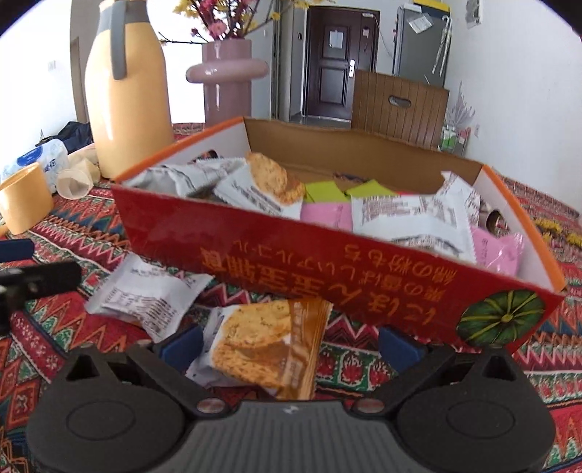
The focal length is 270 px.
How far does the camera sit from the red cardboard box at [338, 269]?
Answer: approximately 14.2 cm
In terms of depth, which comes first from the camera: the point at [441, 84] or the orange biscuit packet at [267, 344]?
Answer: the orange biscuit packet at [267, 344]
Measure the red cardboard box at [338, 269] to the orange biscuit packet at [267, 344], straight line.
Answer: approximately 5.3 cm
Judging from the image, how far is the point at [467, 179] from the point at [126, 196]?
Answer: approximately 36.0 cm
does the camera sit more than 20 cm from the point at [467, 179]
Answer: yes
